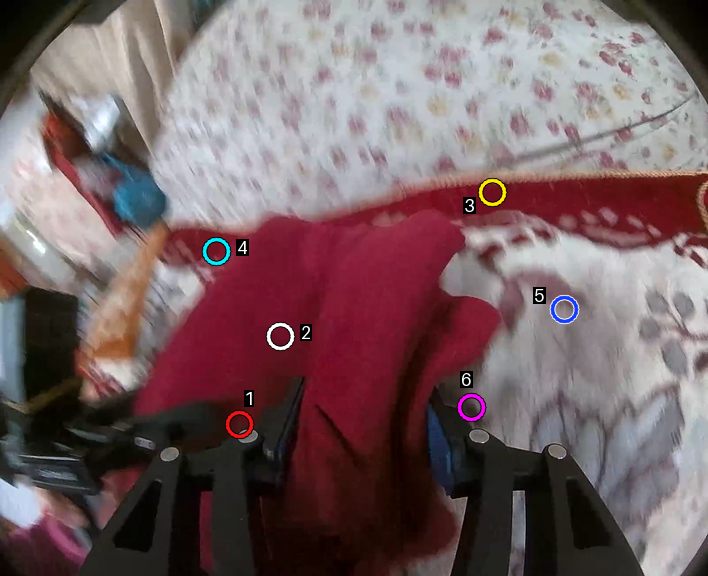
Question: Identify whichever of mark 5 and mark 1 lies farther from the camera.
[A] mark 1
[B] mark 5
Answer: [B] mark 5

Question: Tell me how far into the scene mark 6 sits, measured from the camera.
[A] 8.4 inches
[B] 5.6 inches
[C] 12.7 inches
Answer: [B] 5.6 inches

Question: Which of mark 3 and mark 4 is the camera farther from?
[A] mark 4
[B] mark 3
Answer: [A] mark 4

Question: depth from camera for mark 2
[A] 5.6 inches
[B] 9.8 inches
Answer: [A] 5.6 inches

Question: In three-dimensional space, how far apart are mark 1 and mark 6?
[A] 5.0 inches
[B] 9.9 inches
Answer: [A] 5.0 inches

